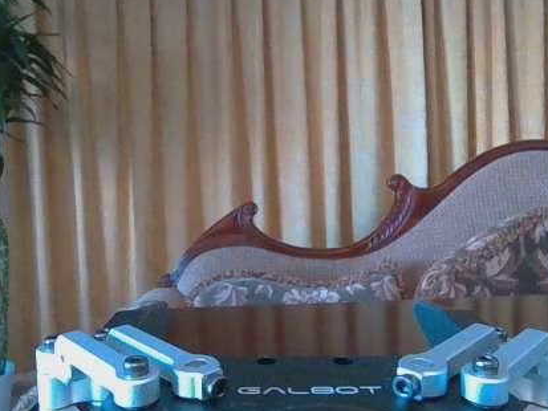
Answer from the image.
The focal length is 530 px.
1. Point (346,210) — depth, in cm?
247.1 centimeters.
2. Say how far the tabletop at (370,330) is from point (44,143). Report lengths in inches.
87.4 inches.
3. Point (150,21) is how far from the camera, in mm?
2423 millimeters.
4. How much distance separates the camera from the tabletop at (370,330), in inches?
25.3 inches.
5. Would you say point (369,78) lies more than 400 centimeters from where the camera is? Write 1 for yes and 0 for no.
0
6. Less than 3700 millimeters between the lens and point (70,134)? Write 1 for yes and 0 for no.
1
